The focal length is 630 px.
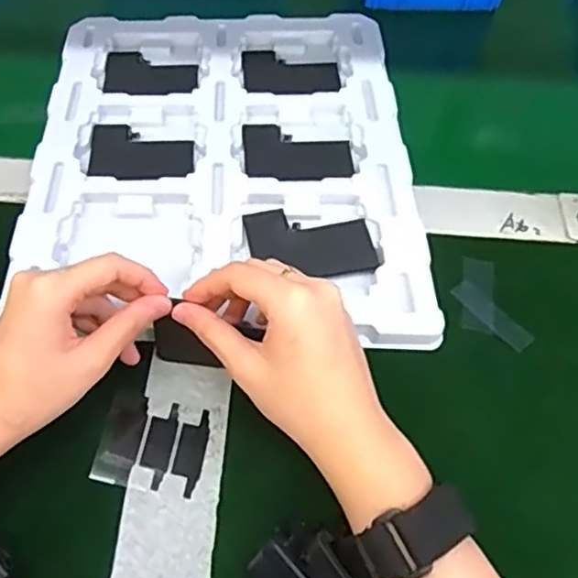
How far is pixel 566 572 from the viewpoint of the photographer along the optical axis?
35.1cm

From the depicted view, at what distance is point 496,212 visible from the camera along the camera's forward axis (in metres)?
0.464

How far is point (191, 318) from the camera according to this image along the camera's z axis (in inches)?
13.35

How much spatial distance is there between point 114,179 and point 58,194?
4.1 centimetres

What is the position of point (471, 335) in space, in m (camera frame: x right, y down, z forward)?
(0.108, 0.026, 0.414)

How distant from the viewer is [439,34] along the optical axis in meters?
0.603

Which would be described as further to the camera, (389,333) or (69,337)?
(389,333)

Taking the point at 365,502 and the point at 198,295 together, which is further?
the point at 198,295

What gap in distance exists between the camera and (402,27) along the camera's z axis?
594 mm

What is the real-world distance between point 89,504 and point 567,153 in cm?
87.5

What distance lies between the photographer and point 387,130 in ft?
1.562

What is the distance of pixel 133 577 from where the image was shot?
0.332 m

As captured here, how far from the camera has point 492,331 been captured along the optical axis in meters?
0.417

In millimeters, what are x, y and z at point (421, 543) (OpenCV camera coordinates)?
(53, 105, 294)

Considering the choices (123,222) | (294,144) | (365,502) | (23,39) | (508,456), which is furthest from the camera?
(23,39)

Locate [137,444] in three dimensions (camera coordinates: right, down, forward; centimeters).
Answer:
(-8.8, 8.8, 36.5)

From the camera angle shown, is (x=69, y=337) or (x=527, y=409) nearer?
(x=69, y=337)

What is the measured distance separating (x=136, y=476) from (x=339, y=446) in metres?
0.121

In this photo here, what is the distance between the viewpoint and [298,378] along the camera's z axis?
31.0cm

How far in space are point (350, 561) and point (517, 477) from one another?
11.8 cm

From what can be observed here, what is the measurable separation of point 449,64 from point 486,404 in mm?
379

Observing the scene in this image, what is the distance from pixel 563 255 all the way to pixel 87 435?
326 mm

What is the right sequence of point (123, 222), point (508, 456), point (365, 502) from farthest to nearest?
point (123, 222) → point (508, 456) → point (365, 502)
